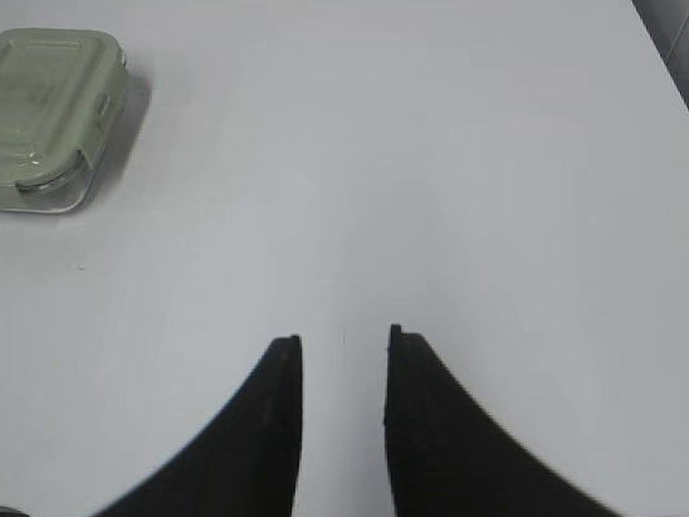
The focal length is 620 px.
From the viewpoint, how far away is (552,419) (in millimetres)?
334

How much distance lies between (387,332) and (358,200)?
101 mm

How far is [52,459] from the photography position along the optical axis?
32.7 centimetres

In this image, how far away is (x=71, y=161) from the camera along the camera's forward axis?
0.376 m

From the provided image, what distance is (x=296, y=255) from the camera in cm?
39.6

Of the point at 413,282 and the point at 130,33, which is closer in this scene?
the point at 413,282

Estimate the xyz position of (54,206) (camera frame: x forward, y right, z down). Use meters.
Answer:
(0.392, -0.182, -0.033)

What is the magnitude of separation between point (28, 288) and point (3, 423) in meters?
0.085

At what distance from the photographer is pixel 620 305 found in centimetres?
37.2

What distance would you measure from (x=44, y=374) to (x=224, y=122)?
215 millimetres

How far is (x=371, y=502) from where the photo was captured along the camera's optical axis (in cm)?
31.2

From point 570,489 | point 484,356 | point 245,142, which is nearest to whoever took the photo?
point 570,489

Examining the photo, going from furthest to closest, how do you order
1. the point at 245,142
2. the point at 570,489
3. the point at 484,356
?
the point at 245,142 → the point at 484,356 → the point at 570,489

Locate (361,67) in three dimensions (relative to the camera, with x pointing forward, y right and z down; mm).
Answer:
(495, 14, -154)

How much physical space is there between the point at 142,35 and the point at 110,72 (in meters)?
0.116

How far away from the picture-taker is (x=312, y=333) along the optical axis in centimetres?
36.4

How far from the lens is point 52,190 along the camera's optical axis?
1.236 feet

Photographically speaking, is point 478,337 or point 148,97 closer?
point 478,337

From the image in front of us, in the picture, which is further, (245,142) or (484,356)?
(245,142)

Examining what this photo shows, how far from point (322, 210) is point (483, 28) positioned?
23.5cm

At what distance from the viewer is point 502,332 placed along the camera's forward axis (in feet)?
1.190

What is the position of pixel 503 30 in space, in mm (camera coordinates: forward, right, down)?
(519, 134, -192)

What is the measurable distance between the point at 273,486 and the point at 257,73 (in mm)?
453
